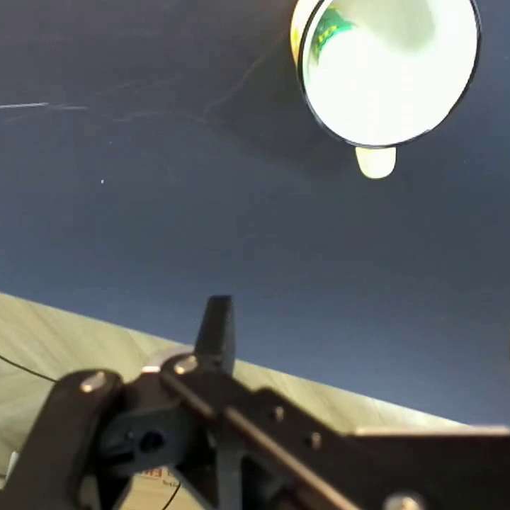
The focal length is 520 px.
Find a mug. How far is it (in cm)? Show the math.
Location: (377, 161)
Opposite edges: (302, 89), (466, 89)
Size in the image = 466 - 302 = 164 px
Physical size ~ 8.9 cm
Depth = focal length * physical size / size in the image = 520 * 8.9 / 164 = 28.2 cm
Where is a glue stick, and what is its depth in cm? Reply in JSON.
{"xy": [331, 30], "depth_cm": 26.3}
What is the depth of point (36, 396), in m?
1.50
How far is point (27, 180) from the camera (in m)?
0.38
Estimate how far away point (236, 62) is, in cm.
34.6
